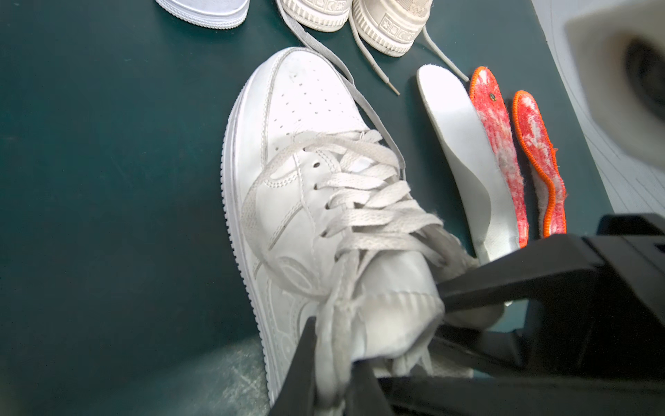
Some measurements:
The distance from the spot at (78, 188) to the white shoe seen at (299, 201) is 5.2 inches.
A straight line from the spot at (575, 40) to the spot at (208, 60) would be 26.2 inches long.
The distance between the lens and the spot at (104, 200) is 5.4 inches.
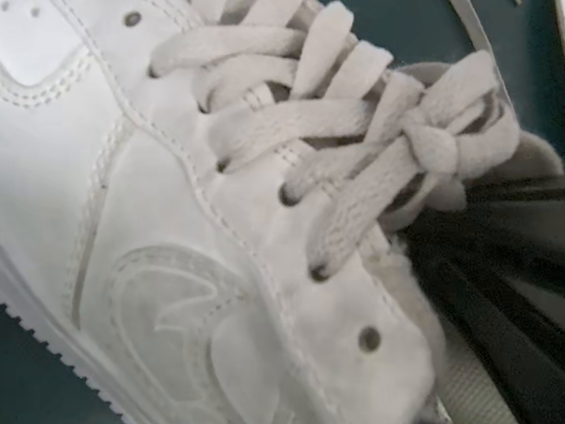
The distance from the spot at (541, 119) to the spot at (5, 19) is 10.1 inches.
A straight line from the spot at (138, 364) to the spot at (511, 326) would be 3.2 inches long.
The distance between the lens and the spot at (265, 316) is 3.7 inches.
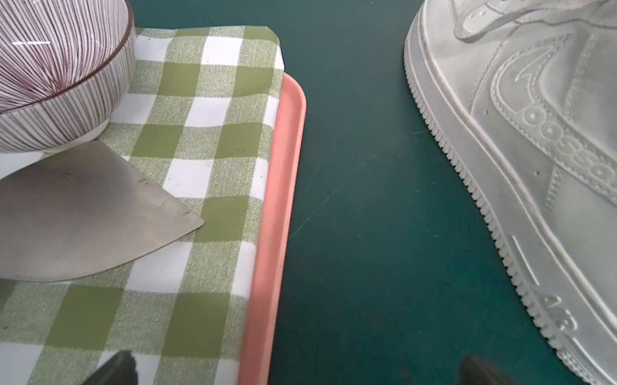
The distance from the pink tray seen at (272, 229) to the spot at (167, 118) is 3.7 inches.
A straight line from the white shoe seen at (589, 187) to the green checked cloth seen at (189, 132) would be 7.4 inches long.
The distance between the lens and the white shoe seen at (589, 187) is 4.9 inches.
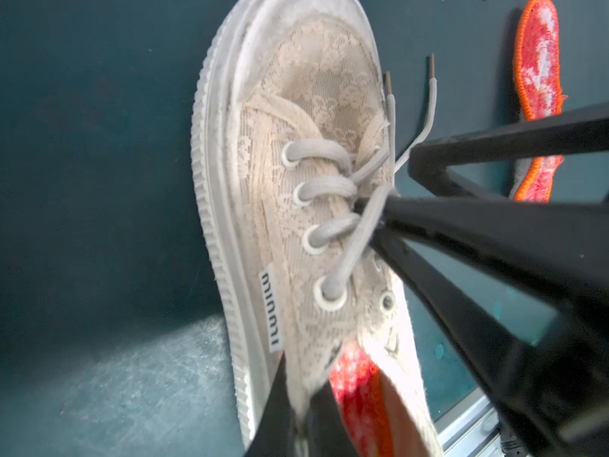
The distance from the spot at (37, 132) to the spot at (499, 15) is 13.9 inches.
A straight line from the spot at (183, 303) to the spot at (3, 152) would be 3.7 inches long.
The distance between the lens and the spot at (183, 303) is 5.2 inches.
